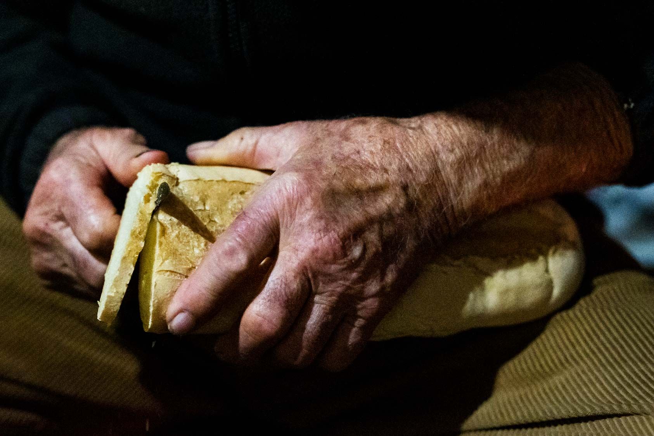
**Question:** Estimate the camera's range to the loaf of bread. No need to be exact.
**Answer:** 454 millimeters

**Question:** Along the viewing direction, how far away is pixel (633, 30)? No need to be exact.
**Answer:** 477 millimeters

**Question:** distance from camera to pixel (521, 371)? No need to be exact.
**Answer:** 484 millimeters

**Question:** How far is pixel (40, 73) from where the picture was taken? No need to be exact.
**Answer:** 559 millimeters

**Question:** distance the loaf of bread at (431, 304) and pixel (114, 282)
No need to be exact.
**Answer:** 179 millimeters

**Question:** What distance is pixel (114, 282) from the camera at? No need to be exact.
**Answer:** 396 millimeters

